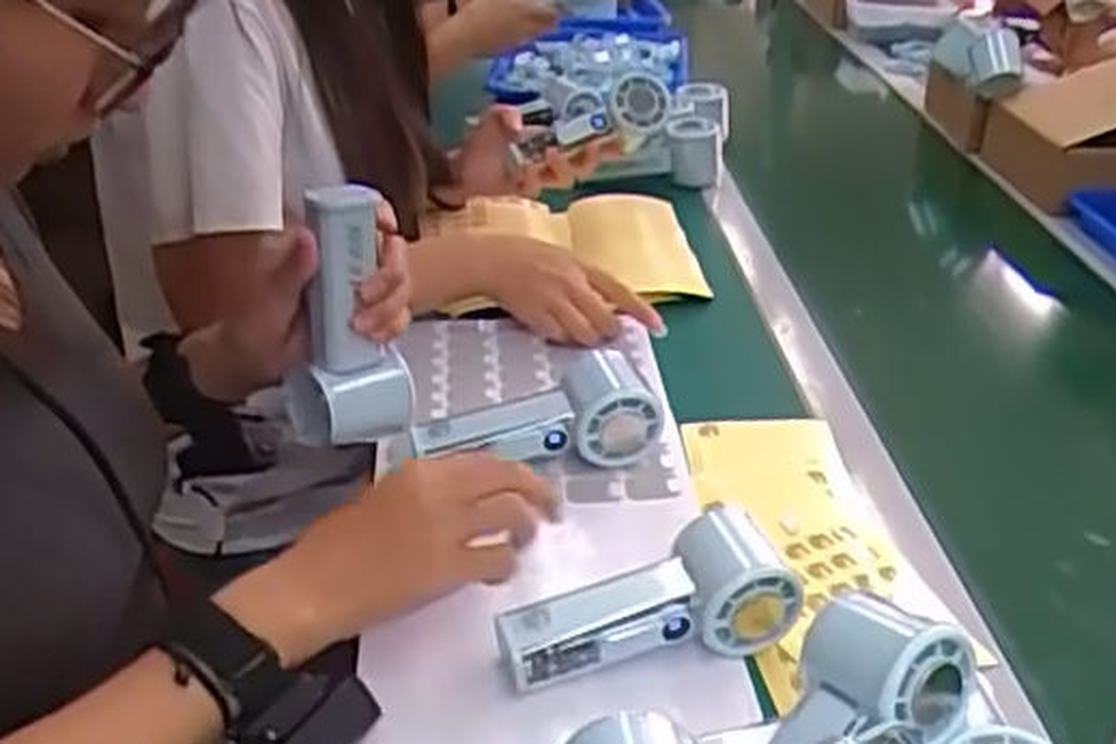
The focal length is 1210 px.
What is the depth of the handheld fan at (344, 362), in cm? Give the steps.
Opposite edges: (321, 186), (358, 443)
Physical size ~ 15.0 cm
Size in pixels = sqrt((358 - 321)**2 + (443 - 186)**2) = 260 px
Depth = focal length * physical size / size in pixels = 1210 * 15.0 / 260 = 69.8 cm
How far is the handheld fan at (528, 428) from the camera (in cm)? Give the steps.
Opposite edges: (411, 427), (664, 427)
Physical size ~ 15.7 cm
Size in pixels = 664 - 411 = 253 px
Depth = focal length * physical size / size in pixels = 1210 * 15.7 / 253 = 75.1 cm
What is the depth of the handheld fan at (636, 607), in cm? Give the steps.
Opposite edges: (513, 687), (778, 553)
Physical size ~ 15.2 cm
Size in pixels = sqrt((778 - 513)**2 + (687 - 553)**2) = 297 px
Depth = focal length * physical size / size in pixels = 1210 * 15.2 / 297 = 61.9 cm
